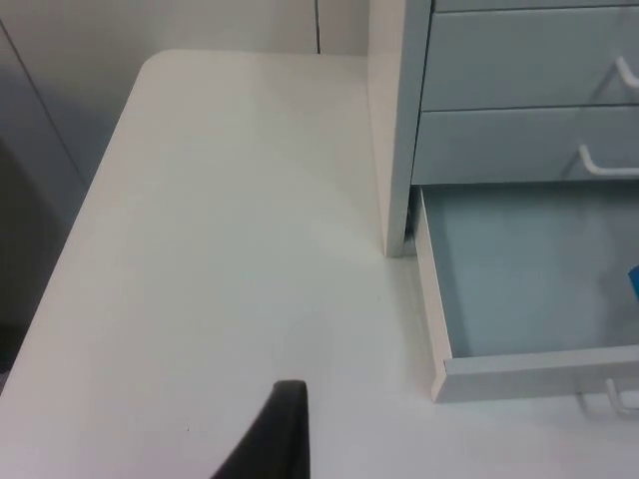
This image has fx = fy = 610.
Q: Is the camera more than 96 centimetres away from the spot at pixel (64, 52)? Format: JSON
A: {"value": false}
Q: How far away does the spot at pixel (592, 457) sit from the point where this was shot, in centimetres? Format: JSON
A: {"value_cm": 45.2}
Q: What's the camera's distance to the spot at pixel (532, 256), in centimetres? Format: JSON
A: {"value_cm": 55.2}
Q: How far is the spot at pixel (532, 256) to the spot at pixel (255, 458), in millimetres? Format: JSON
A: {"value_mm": 504}
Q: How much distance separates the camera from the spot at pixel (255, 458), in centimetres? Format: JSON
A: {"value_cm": 8.8}
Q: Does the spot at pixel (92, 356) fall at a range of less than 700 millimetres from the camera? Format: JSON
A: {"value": true}
